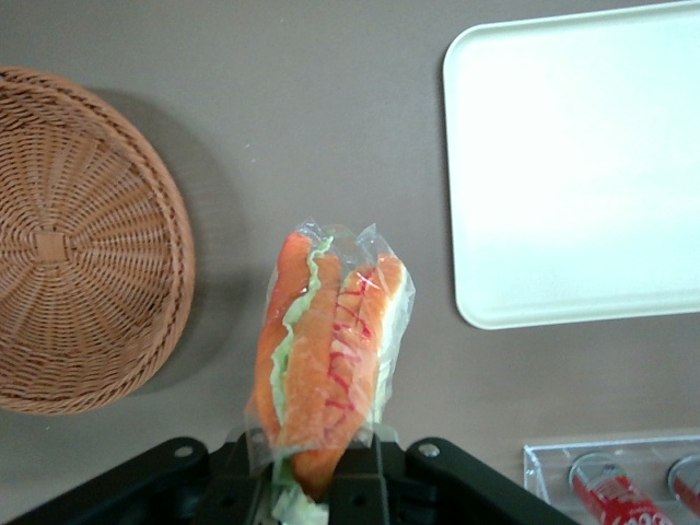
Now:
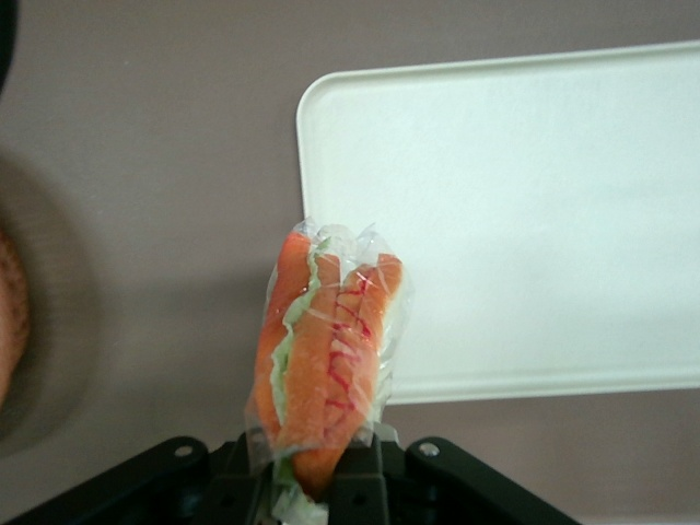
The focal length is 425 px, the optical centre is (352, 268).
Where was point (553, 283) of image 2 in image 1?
[664, 216]
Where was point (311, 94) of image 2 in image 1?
[456, 45]
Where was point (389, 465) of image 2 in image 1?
on the gripper
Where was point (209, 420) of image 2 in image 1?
hidden
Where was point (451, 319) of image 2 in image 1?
[571, 251]
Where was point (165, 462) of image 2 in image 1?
on the gripper
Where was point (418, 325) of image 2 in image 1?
[542, 257]
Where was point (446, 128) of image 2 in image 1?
[574, 76]
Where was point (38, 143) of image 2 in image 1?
[199, 98]
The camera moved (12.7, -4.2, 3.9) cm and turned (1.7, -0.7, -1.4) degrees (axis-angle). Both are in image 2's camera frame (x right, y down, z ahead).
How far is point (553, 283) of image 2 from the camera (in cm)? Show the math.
Same point in image 1: (664, 216)
Lens distortion: small
With the camera's turn undone = (664, 216) rotated by (-1.7, 0.7, 1.4) degrees = (672, 236)
Disparity in x = 672 − 553 = 119 px
Pixels from centre = 672 − 352 = 320 px
Depth = (focal length × move right − pixels from centre × move ahead) ÷ disparity = (425 × 12.7 − 320 × 3.9) ÷ 119 = (5397.5 − 1248) ÷ 119 = 4149.5 ÷ 119 = 34.9 cm
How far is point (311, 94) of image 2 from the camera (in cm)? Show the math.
Same point in image 1: (456, 45)
Lens distortion: small
With the camera's turn undone = (456, 45) rotated by (-1.7, 0.7, 1.4) degrees = (465, 63)
Disparity in x = 465 − 311 = 154 px
Pixels from centre = 465 − 352 = 113 px
Depth = (focal length × move right − pixels from centre × move ahead) ÷ disparity = (425 × 12.7 − 113 × 3.9) ÷ 154 = (5397.5 − 440.7) ÷ 154 = 4956.8 ÷ 154 = 32.2 cm
